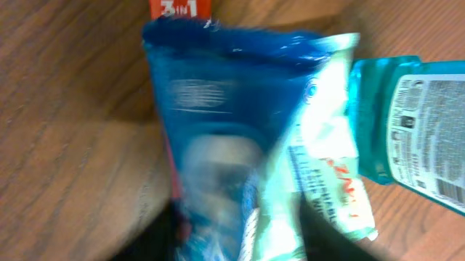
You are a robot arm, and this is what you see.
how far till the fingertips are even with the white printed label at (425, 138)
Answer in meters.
0.022 m
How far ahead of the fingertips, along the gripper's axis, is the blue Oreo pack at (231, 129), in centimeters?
0.5 cm
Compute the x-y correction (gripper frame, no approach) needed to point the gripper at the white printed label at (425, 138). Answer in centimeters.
Right: 8.7 cm / up: 2.4 cm
